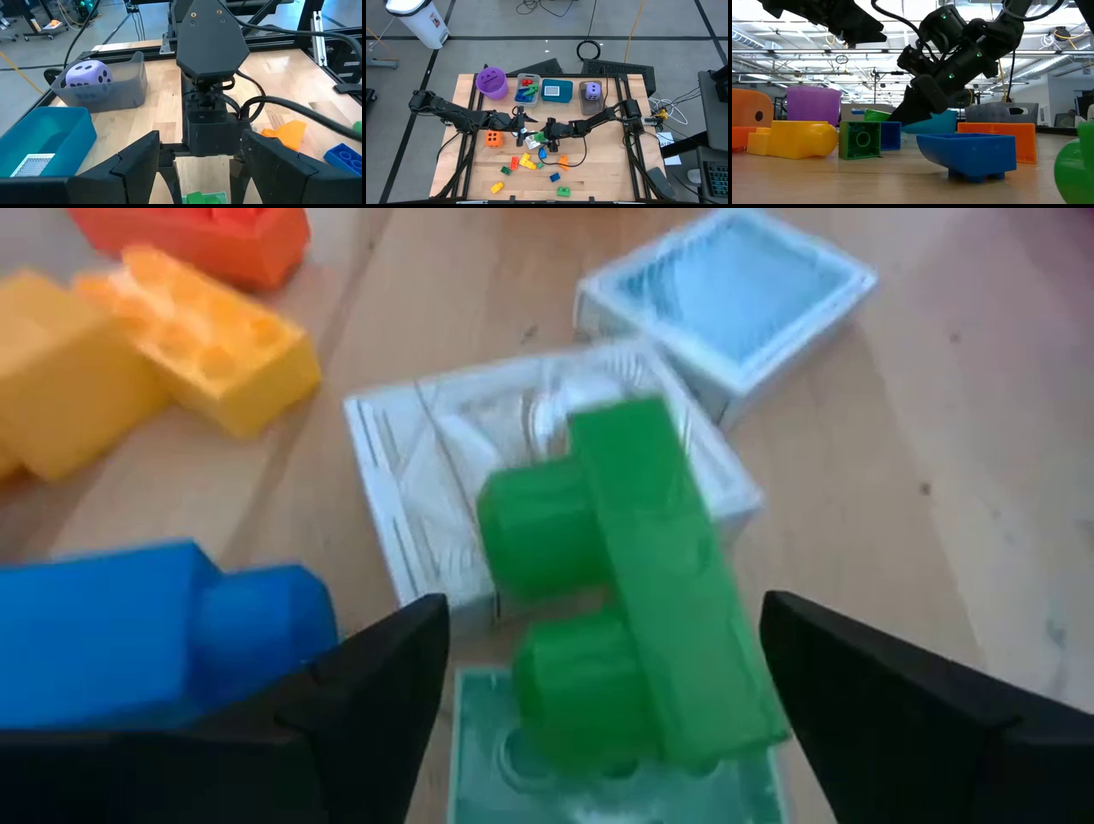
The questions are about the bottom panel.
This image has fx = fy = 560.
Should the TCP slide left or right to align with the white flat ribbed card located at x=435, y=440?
left
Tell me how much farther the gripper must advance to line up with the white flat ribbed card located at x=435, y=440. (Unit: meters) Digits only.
0.039
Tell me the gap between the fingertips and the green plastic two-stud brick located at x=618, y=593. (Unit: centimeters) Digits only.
1.9
